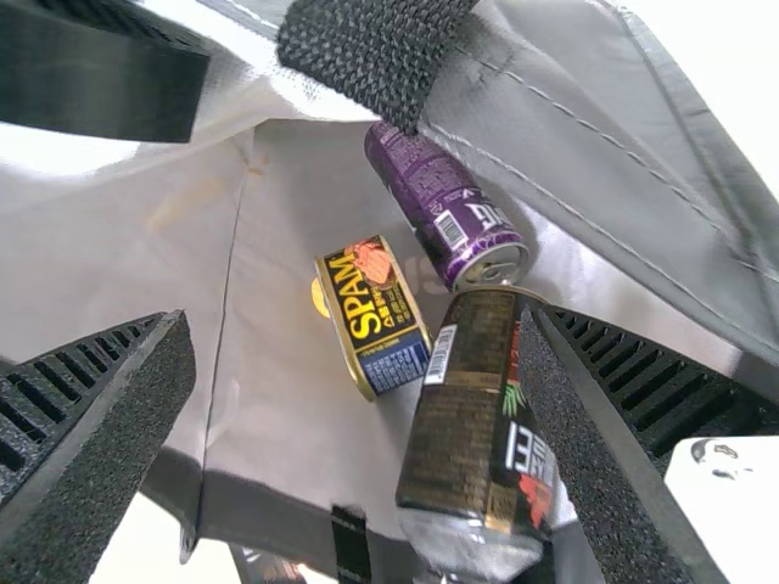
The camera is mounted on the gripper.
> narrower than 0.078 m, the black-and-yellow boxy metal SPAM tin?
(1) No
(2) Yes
(2)
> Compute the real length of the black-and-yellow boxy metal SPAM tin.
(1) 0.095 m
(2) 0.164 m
(1)
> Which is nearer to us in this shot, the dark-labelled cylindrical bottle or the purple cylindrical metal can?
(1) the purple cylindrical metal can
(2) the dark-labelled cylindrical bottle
(2)
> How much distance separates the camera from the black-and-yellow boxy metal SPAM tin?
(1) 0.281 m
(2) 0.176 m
(1)
